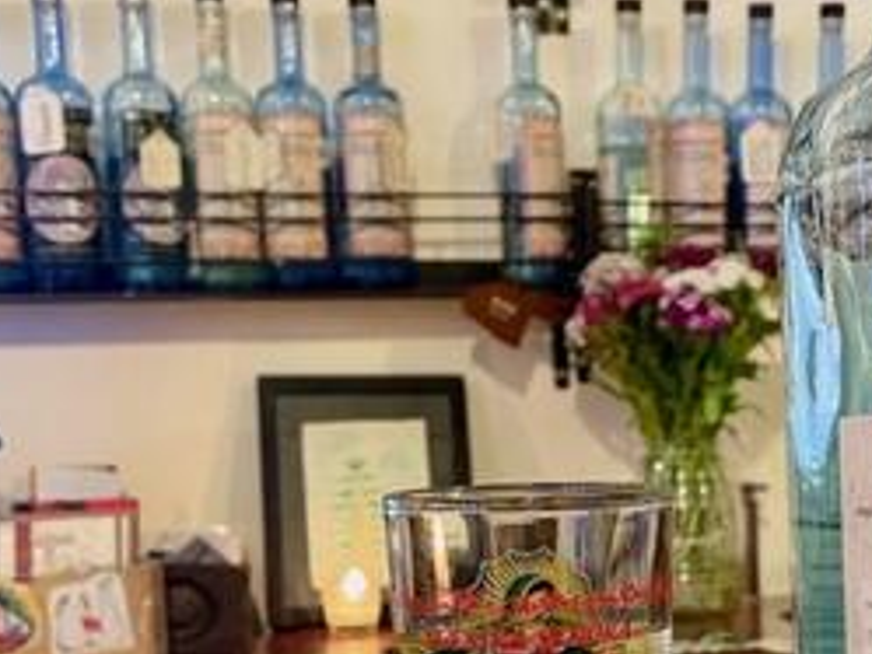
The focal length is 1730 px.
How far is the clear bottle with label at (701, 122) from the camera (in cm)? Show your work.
Edge pixels: (697, 0), (697, 247)
Actual span ~ 27.4 cm
Span in the image = 247 - 0 = 247 px
Distance from the camera = focal length * actual span / span in the image = 1730 * 27.4 / 247 = 191.9 cm
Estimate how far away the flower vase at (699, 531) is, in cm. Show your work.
Edge pixels: (683, 446), (719, 642)
Actual span ~ 19.8 cm
Span in the image = sqrt((719 - 683)**2 + (642 - 446)**2) = 199 px
Distance from the camera = focal length * actual span / span in the image = 1730 * 19.8 / 199 = 172.1 cm
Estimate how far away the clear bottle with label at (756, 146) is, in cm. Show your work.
Edge pixels: (761, 2), (759, 256)
Actual span ~ 28.3 cm
Span in the image = sqrt((761 - 759)**2 + (256 - 2)**2) = 254 px
Distance from the camera = focal length * actual span / span in the image = 1730 * 28.3 / 254 = 192.8 cm
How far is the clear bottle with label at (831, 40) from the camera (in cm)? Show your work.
Edge pixels: (831, 1), (831, 86)
Actual span ~ 9.9 cm
Span in the image = 86 - 1 = 85 px
Distance from the camera = focal length * actual span / span in the image = 1730 * 9.9 / 85 = 201.5 cm
